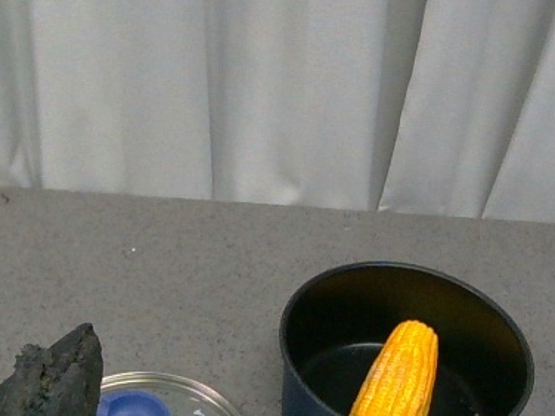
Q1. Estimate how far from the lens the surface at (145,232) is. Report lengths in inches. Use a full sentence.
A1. Seen from the camera, the surface at (145,232) lies at a depth of 25.6 in.

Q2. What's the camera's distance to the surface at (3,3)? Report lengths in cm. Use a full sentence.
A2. The surface at (3,3) lies at roughly 62.4 cm from the camera.

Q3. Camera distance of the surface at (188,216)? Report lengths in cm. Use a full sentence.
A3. The z-distance from the camera to the surface at (188,216) is 68.1 cm.

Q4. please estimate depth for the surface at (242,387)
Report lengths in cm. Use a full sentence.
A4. The surface at (242,387) has a depth from the camera of 46.6 cm.

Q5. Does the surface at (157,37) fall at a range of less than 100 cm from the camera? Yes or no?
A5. yes

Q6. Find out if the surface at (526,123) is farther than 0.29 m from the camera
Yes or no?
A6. yes

